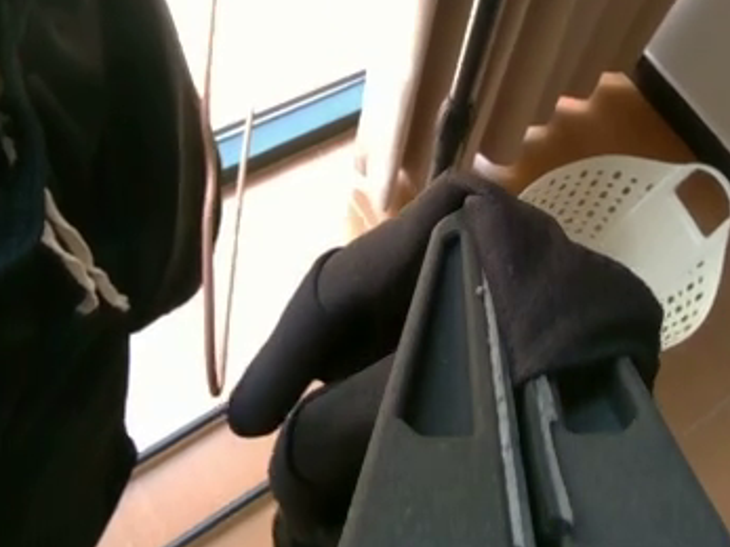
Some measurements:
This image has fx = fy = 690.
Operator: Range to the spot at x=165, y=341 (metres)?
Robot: around 1.428 m
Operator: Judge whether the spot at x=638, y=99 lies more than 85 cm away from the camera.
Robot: yes
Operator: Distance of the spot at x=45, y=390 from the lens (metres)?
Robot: around 0.462 m
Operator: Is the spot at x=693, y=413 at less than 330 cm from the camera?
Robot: yes
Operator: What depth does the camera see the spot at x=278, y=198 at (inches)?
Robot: around 62.3 in
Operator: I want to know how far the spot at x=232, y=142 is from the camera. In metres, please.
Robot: around 1.542 m
